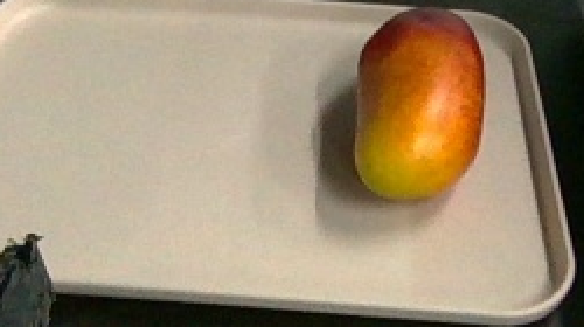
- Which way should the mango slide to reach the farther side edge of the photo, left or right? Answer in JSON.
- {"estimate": "left"}
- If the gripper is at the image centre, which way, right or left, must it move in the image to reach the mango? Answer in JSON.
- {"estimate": "right"}
